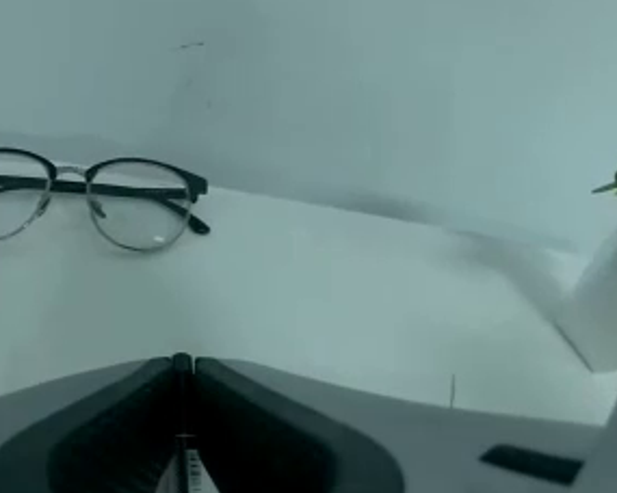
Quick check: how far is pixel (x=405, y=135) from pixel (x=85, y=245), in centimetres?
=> around 28.3 cm
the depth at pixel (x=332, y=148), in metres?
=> around 0.308 m
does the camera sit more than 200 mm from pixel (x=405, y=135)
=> yes
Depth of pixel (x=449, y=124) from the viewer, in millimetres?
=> around 303 mm
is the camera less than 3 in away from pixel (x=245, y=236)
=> no
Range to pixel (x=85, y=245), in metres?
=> around 0.127 m
